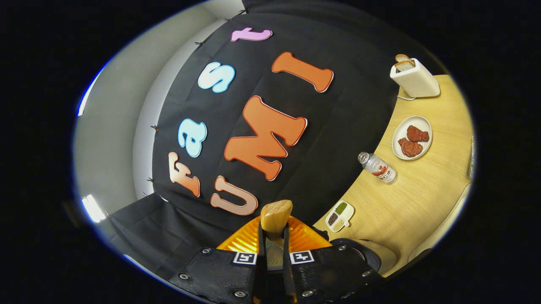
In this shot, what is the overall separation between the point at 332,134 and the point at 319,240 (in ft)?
1.97

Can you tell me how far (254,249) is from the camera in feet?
0.24

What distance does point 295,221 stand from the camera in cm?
11.5

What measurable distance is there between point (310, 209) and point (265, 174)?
1.232ft

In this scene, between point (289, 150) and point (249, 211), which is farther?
point (249, 211)

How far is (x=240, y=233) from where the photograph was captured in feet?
0.31

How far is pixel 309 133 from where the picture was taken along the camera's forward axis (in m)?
0.61

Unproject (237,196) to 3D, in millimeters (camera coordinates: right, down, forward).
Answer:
(-214, 285, 779)

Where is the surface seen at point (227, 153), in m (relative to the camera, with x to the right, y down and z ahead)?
(-0.238, -0.016, 0.689)

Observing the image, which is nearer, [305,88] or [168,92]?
[305,88]

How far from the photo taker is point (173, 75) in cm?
61.9

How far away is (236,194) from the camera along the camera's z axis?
0.77 metres

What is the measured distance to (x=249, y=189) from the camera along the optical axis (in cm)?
74.0

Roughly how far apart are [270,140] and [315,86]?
1.218 feet

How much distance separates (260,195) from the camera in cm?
74.2

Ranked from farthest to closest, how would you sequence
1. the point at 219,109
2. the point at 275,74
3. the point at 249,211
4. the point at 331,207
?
1. the point at 249,211
2. the point at 331,207
3. the point at 219,109
4. the point at 275,74

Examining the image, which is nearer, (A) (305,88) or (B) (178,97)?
(A) (305,88)

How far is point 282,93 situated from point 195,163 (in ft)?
2.23

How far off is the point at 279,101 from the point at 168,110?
2.537 feet

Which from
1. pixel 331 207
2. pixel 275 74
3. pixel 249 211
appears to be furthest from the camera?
pixel 249 211

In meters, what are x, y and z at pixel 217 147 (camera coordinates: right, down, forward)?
(-0.301, -0.048, 0.697)

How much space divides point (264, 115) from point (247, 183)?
0.42 metres

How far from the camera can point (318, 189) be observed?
0.68m
